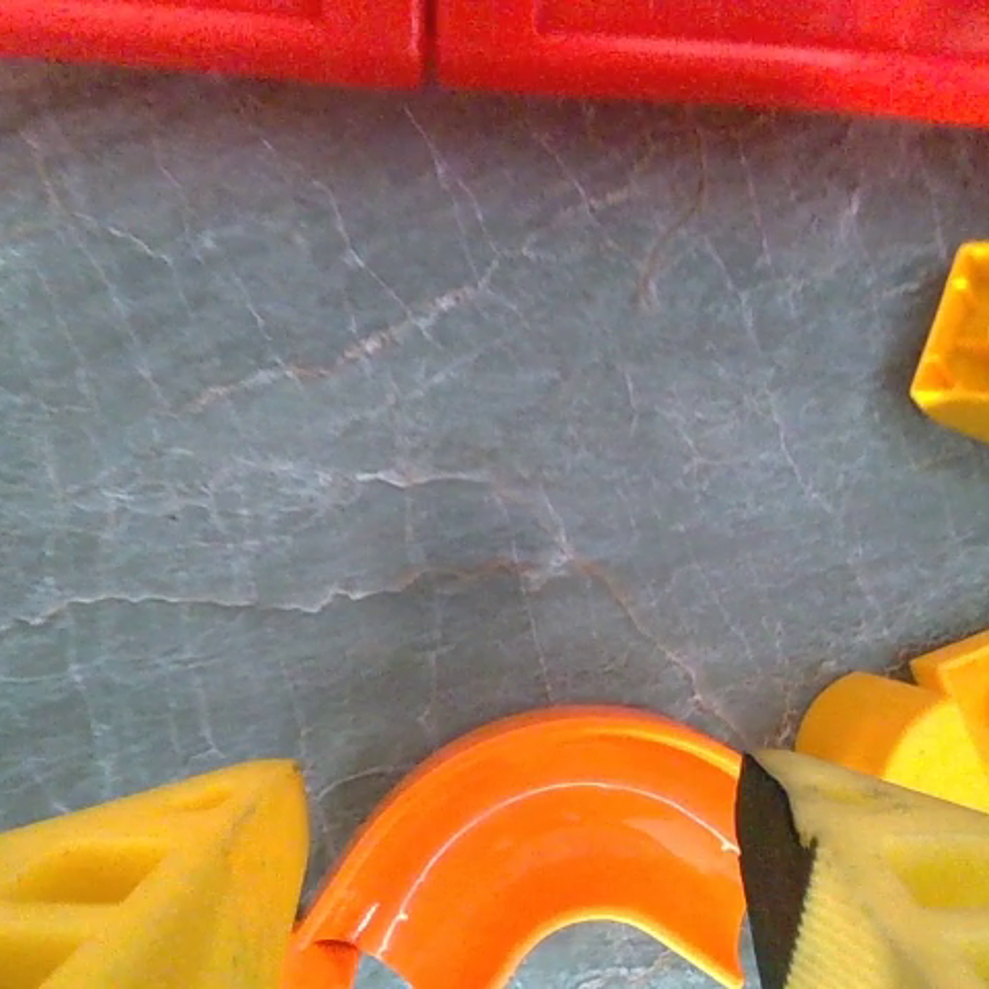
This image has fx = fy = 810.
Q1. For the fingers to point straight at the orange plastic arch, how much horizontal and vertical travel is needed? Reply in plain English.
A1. The planar move that aligns the end effector with the orange plastic arch is 0.6 centimetres to the right and 3.4 centimetres down.

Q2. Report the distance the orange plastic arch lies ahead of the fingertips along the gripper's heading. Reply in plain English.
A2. To be level with the orange plastic arch, the gripper must still advance 2.7 centimetres.

